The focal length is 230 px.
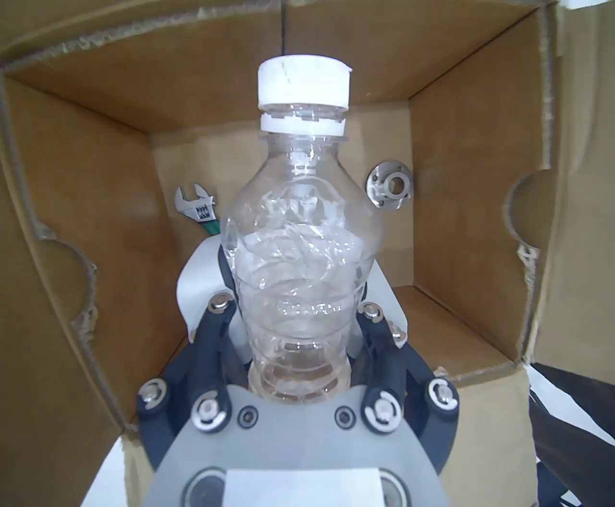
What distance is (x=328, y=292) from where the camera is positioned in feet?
0.289

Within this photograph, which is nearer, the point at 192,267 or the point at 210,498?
the point at 210,498

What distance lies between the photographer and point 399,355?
0.259 feet

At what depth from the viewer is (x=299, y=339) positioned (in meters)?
0.095

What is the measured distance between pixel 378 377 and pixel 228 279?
7.3cm

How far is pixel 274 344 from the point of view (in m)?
0.097

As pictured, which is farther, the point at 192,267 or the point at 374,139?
the point at 374,139

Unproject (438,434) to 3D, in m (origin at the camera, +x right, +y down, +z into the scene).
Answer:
(0.041, 0.052, 0.063)

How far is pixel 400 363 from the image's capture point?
0.248 feet

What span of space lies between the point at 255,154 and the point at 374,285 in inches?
8.46

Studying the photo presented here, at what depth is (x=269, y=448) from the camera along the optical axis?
53 millimetres

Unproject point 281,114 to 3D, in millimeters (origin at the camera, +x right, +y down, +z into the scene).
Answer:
(-6, -52, 83)

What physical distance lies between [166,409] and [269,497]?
1.60 inches

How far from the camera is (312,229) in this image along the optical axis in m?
0.083

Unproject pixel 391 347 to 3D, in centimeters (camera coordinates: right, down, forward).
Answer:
(3.4, 3.3, 8.1)

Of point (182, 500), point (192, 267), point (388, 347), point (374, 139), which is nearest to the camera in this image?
point (182, 500)

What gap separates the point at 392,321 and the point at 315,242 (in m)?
0.049

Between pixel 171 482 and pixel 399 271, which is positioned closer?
pixel 171 482

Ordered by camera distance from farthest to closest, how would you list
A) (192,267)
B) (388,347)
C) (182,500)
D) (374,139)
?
(374,139)
(192,267)
(388,347)
(182,500)

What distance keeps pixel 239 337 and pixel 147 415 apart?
40 mm

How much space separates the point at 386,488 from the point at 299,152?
0.102m

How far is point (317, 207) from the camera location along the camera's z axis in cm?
8.4

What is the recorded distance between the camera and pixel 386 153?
0.862 feet
